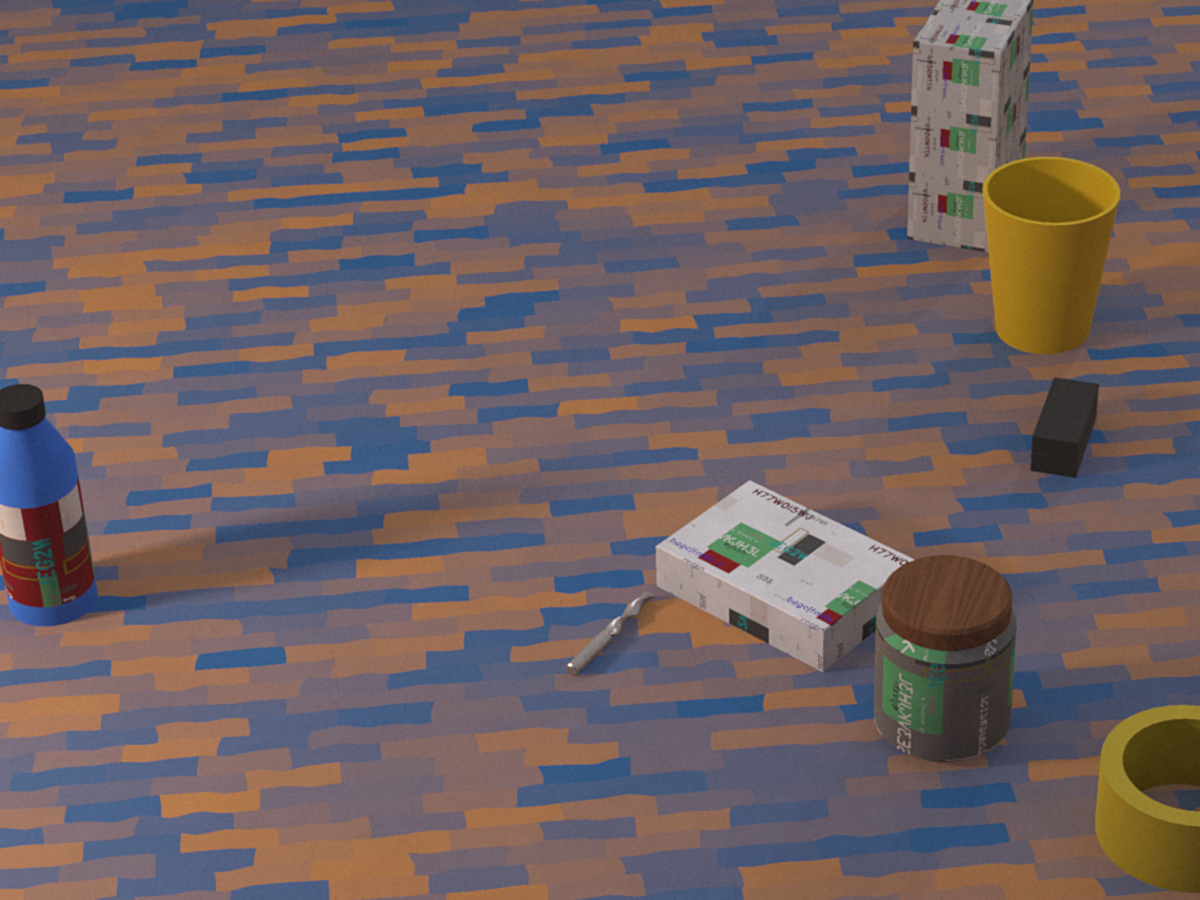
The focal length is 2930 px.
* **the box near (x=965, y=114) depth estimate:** 206 centimeters
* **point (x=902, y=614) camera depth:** 162 centimeters
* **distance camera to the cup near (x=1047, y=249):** 195 centimeters
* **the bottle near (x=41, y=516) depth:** 175 centimeters
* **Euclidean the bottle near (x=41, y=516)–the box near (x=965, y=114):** 72 centimeters
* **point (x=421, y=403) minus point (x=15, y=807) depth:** 32 centimeters
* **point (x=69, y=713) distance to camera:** 173 centimeters
